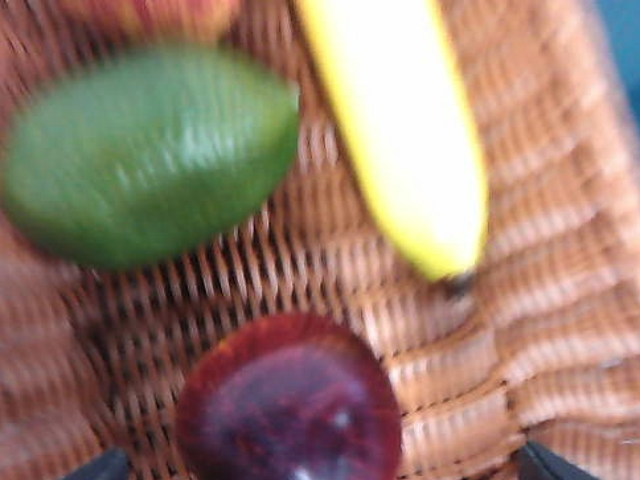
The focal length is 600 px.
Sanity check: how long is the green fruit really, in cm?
Roughly 8.8 cm.
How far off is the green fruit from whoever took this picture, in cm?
Roughly 15.6 cm.
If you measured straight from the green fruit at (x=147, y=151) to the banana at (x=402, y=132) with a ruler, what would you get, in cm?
Roughly 7.4 cm.
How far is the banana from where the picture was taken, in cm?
Roughly 18.0 cm.
